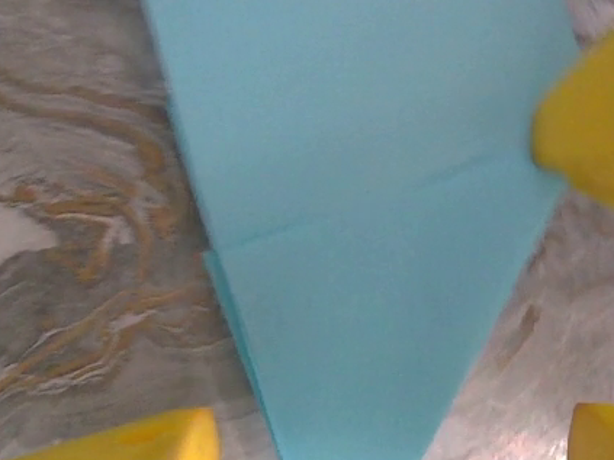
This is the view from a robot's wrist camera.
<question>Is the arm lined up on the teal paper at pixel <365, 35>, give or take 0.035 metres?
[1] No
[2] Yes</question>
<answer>1</answer>
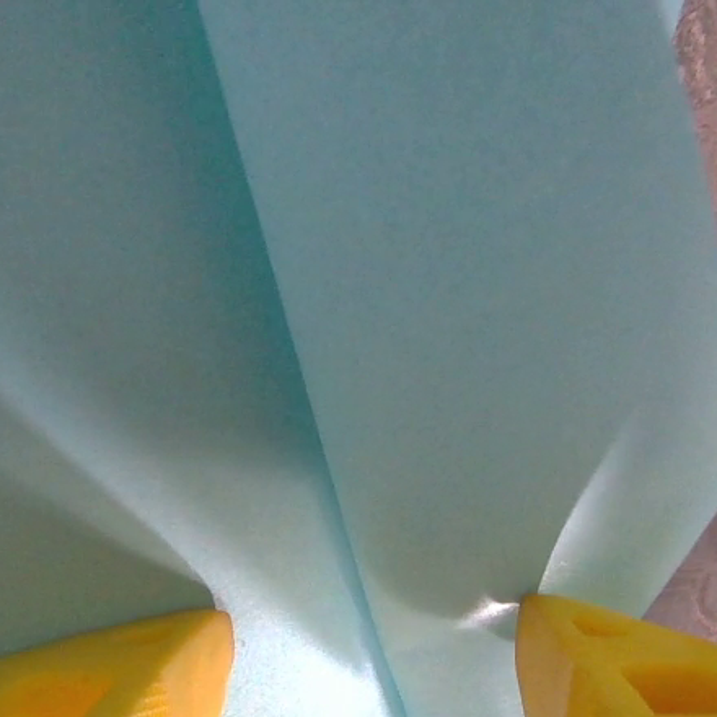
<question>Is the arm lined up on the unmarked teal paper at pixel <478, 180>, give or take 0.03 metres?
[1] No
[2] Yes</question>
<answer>1</answer>
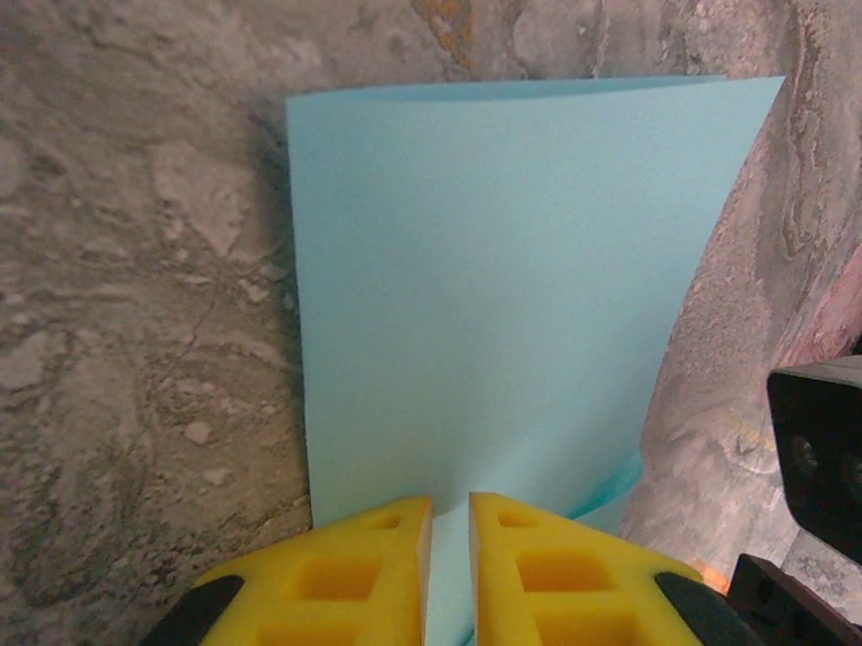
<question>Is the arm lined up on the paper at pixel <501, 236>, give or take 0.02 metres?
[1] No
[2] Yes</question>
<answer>1</answer>
